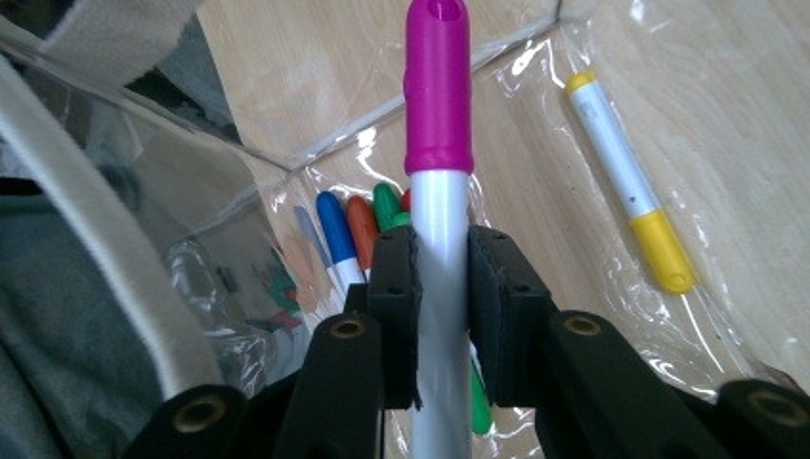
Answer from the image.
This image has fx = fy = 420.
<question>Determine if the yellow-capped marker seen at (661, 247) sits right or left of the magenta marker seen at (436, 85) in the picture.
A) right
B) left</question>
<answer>A)</answer>
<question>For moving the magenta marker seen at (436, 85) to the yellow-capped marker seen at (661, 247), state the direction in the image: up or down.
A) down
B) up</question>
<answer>A)</answer>
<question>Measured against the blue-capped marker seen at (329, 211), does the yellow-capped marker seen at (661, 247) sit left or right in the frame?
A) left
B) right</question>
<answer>B)</answer>
